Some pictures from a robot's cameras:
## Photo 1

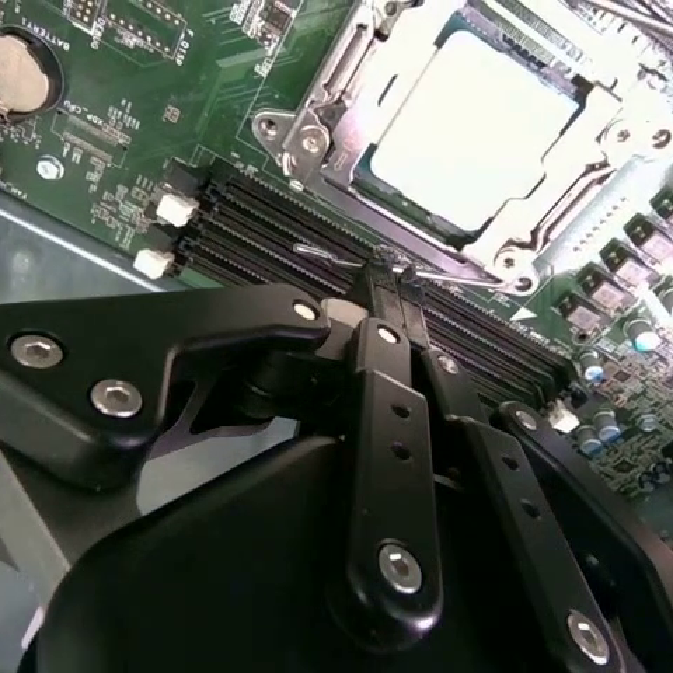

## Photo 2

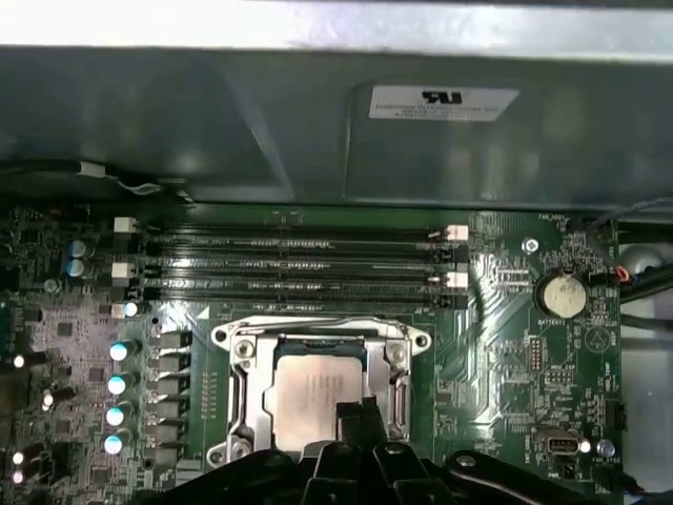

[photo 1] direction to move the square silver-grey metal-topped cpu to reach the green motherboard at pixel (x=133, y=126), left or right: left
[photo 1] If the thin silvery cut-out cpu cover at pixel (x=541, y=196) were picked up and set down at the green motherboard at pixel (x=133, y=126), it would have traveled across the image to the left.
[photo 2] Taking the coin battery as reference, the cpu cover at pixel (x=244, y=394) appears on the left side in the photo.
